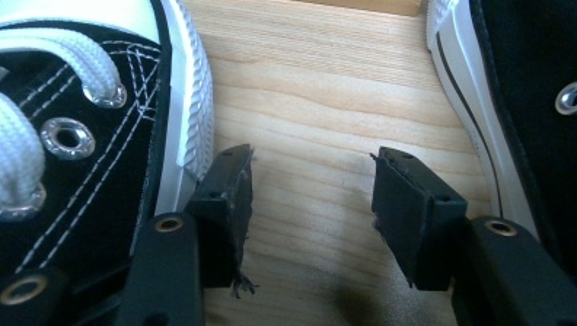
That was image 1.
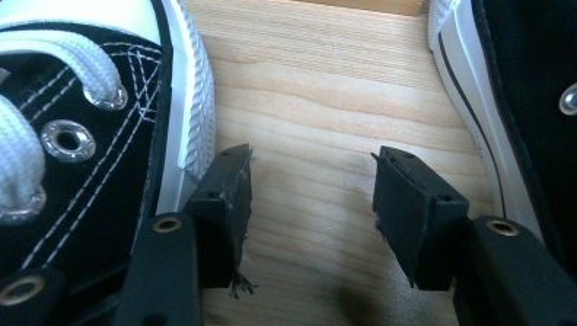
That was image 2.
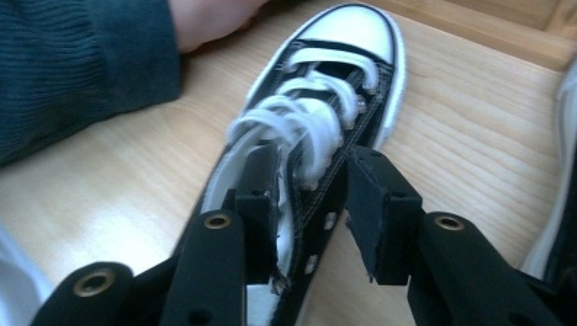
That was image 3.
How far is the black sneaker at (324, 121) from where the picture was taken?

142mm

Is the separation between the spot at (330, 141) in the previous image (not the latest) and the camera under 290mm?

yes

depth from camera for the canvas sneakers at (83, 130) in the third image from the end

68mm

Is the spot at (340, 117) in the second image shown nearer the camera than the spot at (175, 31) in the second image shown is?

no

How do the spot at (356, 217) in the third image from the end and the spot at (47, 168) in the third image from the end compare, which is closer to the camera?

the spot at (47, 168) in the third image from the end

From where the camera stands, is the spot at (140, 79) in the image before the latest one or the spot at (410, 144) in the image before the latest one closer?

the spot at (140, 79) in the image before the latest one

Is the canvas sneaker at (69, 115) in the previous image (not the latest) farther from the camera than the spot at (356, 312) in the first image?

no

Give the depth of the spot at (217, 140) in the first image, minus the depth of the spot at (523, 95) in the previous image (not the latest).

33mm

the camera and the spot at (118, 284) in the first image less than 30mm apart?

no

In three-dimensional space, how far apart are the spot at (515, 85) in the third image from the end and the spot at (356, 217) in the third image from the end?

62mm

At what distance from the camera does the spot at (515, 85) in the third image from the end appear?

92mm

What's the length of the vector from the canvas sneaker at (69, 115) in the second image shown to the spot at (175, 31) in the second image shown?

49mm

